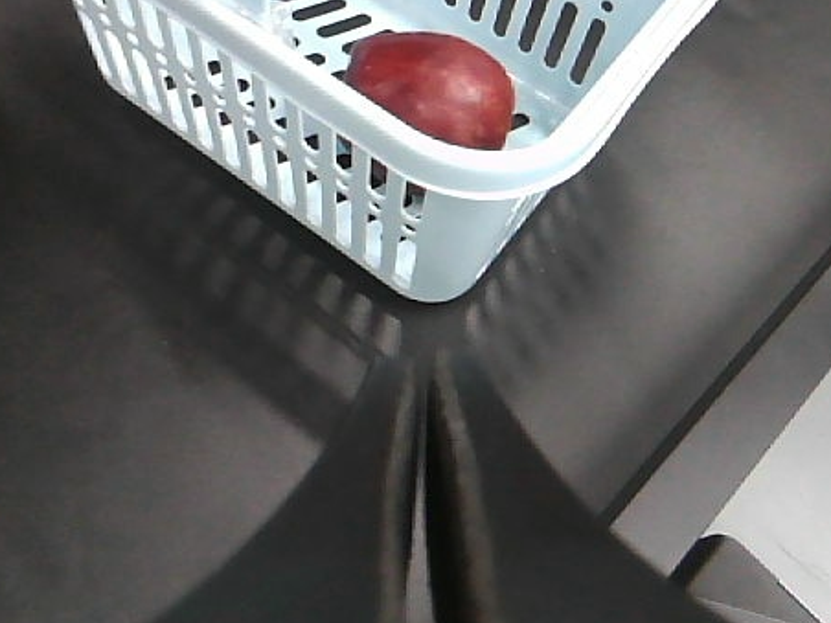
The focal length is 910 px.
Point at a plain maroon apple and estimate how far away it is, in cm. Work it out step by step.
Position in the image: (431, 87)
Opposite edges: (357, 42), (513, 120)
Size in the image = √((513 − 357)² + (120 − 42)²) = 174 px
Actual size ≈ 8.1 cm
Depth = focal length × actual size / size in the image = 910 × 8.1 / 174 = 42.4 cm
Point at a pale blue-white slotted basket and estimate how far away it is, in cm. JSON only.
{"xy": [596, 146], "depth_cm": 31.2}
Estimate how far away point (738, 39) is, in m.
0.545
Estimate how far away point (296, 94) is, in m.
0.305
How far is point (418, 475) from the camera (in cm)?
9.9
